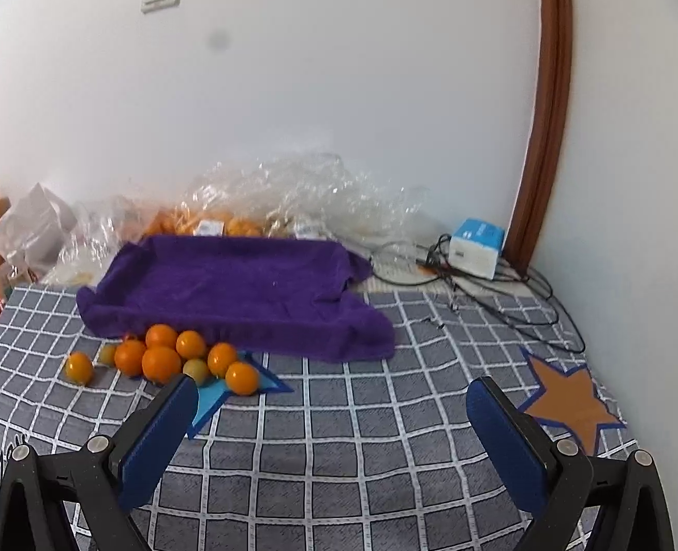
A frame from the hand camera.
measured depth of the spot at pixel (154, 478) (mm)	65
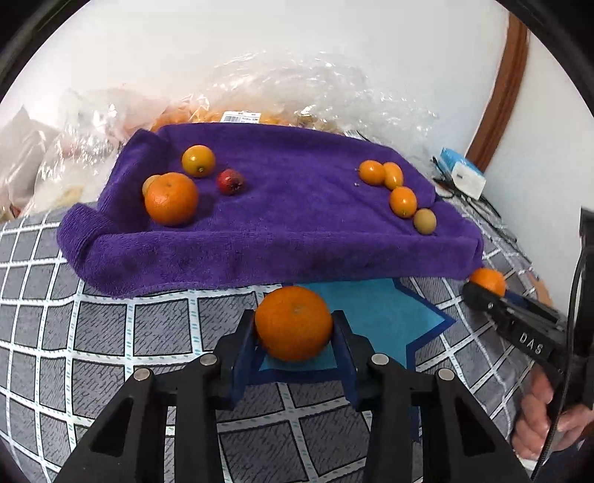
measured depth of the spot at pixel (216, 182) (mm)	180
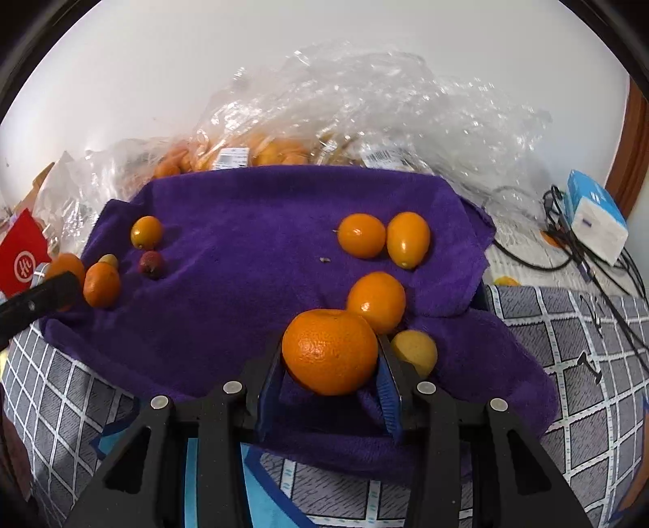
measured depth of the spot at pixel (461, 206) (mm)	164
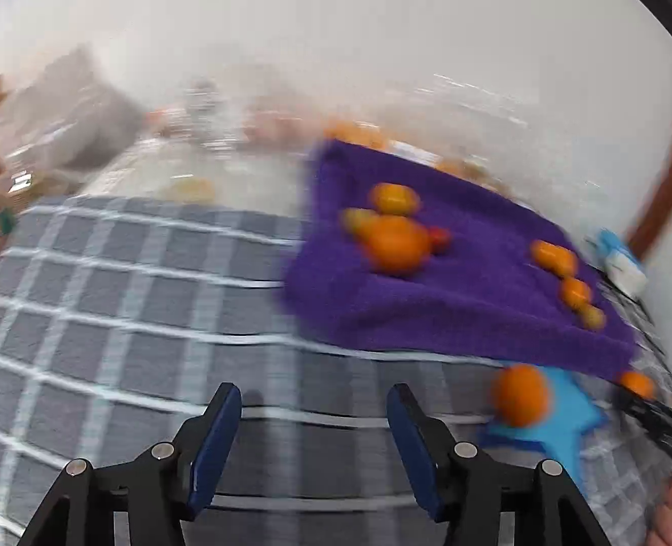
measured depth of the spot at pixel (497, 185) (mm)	360
